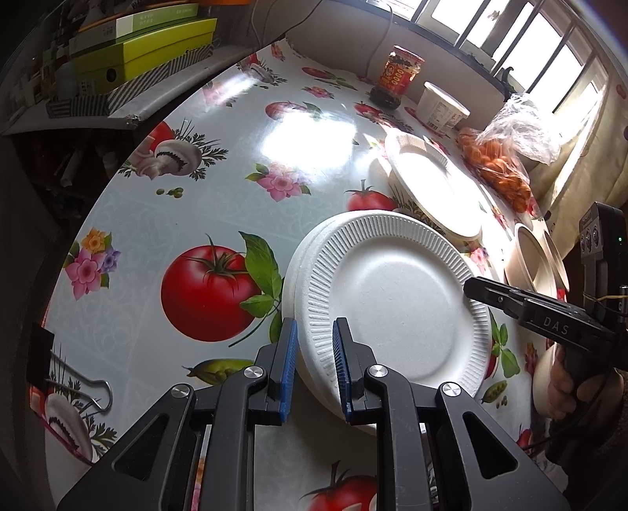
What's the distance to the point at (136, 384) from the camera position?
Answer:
105 millimetres
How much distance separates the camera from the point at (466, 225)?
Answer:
266 millimetres
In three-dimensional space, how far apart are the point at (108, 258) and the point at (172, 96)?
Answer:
300 millimetres
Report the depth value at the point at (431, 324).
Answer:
173 millimetres
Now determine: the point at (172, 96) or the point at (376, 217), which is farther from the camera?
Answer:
the point at (172, 96)
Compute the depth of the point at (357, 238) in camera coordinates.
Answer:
175 millimetres
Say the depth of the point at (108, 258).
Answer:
131 millimetres
